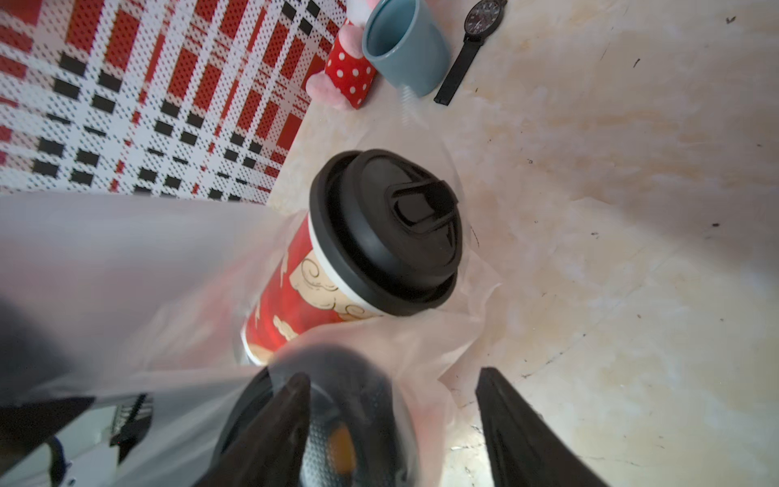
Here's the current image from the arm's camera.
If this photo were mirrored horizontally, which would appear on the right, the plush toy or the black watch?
the plush toy

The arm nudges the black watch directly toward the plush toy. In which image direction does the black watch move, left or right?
left

